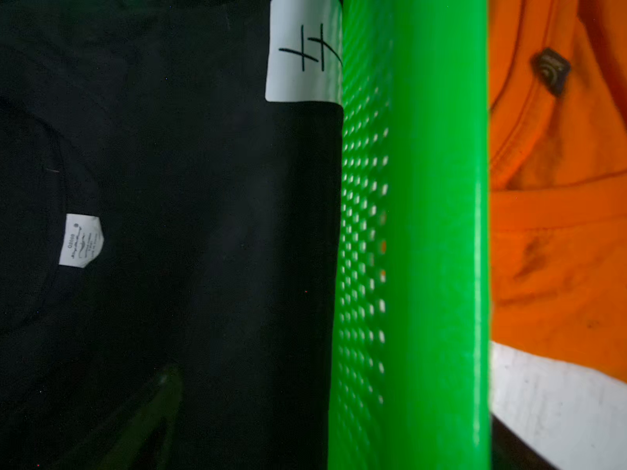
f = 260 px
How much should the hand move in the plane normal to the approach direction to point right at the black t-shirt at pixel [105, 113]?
12.1 centimeters left, 7.6 centimeters up
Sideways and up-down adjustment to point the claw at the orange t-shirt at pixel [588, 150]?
12.8 centimeters right, 6.4 centimeters up
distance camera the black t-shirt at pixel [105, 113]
15.8 centimeters
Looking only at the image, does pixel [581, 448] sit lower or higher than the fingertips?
lower
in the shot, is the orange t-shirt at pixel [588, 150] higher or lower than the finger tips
higher
